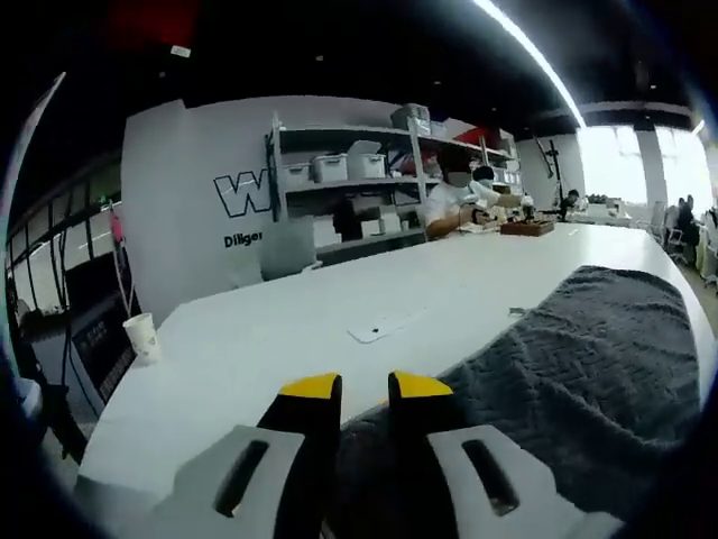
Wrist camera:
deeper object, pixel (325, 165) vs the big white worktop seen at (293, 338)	Pixel (325, 165)
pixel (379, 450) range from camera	15 cm
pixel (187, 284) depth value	222 cm
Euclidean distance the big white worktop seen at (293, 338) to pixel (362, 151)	240 cm
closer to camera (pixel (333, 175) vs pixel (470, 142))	Pixel (333, 175)
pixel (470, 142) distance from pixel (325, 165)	356 cm
